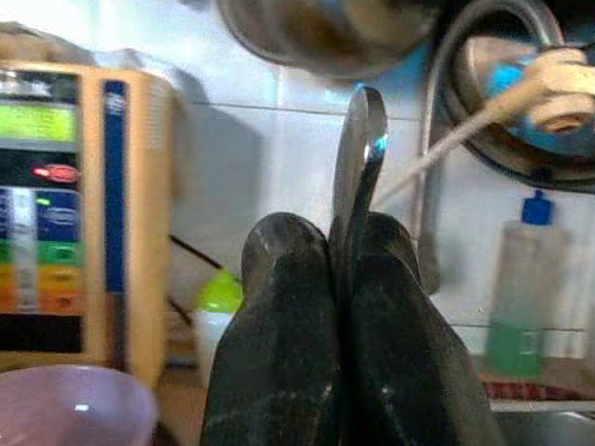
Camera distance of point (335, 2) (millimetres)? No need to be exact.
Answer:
418
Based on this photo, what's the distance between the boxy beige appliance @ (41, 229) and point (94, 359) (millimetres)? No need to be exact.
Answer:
114
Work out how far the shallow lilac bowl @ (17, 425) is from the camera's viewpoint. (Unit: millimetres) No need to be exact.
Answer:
329
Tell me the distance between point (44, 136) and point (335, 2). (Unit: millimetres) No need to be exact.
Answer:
263
